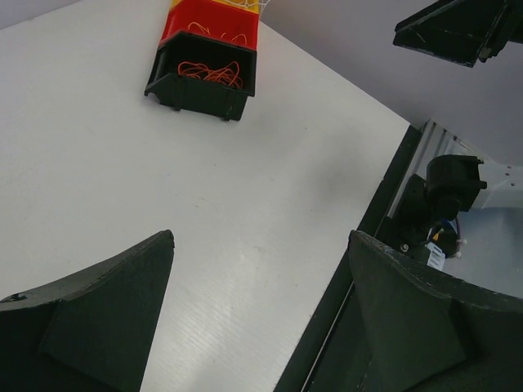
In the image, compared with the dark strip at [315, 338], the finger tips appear higher.
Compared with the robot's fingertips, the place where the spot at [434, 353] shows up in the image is lower.
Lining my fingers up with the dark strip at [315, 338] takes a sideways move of 2.9 inches right.
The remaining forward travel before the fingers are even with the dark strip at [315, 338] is 2.1 inches.
